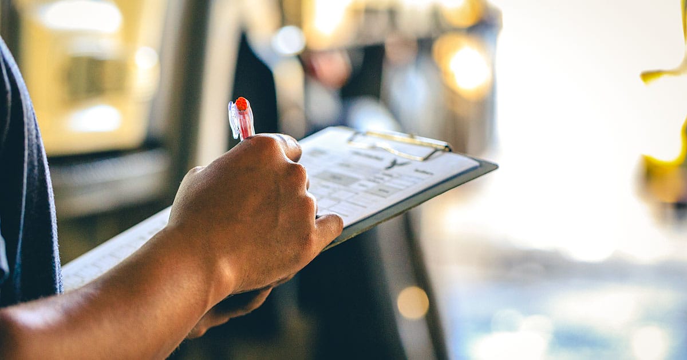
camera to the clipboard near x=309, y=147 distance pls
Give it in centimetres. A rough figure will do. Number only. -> 69
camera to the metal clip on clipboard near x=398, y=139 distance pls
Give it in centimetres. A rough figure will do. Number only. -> 66
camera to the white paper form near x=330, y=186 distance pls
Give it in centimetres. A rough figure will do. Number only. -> 61
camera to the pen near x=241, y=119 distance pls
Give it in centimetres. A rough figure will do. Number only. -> 54
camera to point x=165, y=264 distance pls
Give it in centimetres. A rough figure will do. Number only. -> 49
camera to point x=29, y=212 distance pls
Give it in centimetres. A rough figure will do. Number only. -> 52
